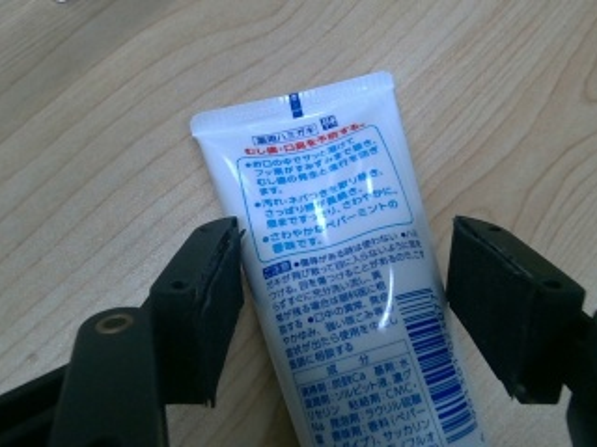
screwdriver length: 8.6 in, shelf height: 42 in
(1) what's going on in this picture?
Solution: a white tube with blue and red japanese text lies on a light wood-grain surface between two black gripper fingers.
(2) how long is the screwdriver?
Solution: 8.6 in
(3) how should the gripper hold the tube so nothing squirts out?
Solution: gently, without squeezing hard
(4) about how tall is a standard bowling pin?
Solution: about 15 inches (38 cm)
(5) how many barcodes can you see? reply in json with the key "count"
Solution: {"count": 1}
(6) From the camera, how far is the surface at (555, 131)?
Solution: 13.0 cm
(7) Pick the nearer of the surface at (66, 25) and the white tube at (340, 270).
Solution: the white tube at (340, 270)
